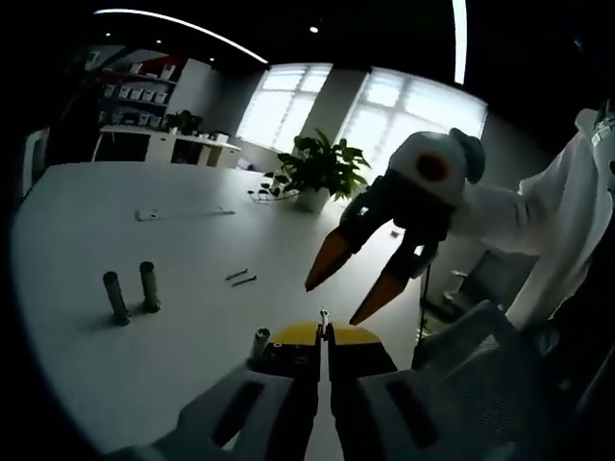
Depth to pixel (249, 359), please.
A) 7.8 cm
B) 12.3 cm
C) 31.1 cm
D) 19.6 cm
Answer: D)
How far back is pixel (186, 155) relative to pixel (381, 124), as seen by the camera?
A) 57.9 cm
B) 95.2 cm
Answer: A)
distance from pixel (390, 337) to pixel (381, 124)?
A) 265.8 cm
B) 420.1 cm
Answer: A)
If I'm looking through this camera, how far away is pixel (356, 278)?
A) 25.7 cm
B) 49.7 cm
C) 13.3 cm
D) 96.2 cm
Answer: B)
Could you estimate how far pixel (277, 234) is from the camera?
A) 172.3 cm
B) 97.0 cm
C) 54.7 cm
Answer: C)
